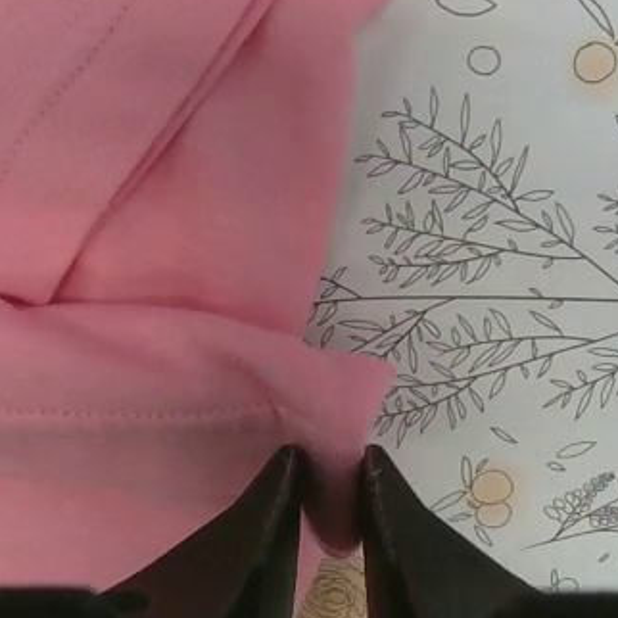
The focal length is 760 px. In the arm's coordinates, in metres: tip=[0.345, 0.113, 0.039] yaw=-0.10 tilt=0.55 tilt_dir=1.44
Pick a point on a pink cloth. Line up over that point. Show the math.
Pink cloth: pixel (35, 127)
Spot straight below the gripper: (329, 462)
Error right in the picture ≈ -0.055 m
Error up in the picture ≈ 0.063 m
Picture right, in the arm's axes = (cos(yaw), sin(yaw)) = (cos(-0.10), sin(-0.10)) = (0.995, -0.100)
Picture up, in the arm's axes = (-sin(yaw), cos(yaw)) = (0.100, 0.995)
Move = error right · picture right + error up · picture up = -0.055 · (0.995, -0.100) + 0.063 · (0.100, 0.995) = (-0.048, 0.068) m
Goal = tip + move = (0.345, 0.113) + (-0.048, 0.068) = (0.297, 0.181) m
Length of the move = √((-0.048)² + 0.068²) = 0.083 m
Already lined up (within 0.02 m)? 0.083 ≥ 0.02, so no
